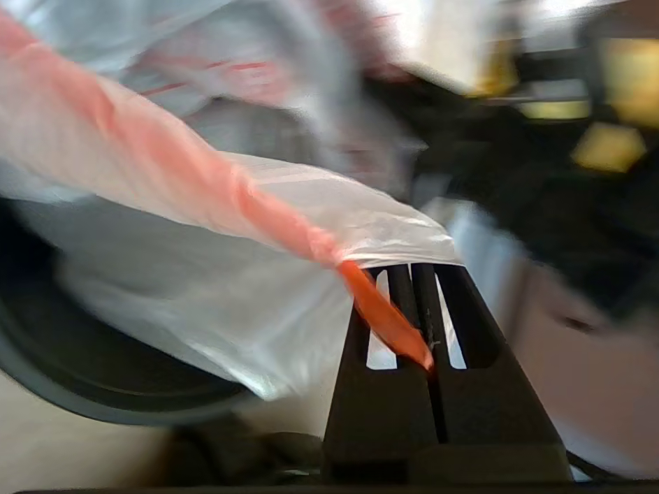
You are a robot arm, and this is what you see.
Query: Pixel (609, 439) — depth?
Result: Roughly 1.110 meters from the viewpoint.
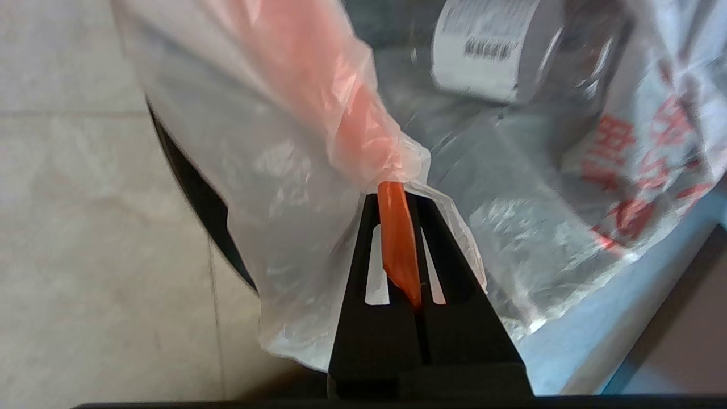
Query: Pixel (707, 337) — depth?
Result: Roughly 0.969 meters from the viewpoint.
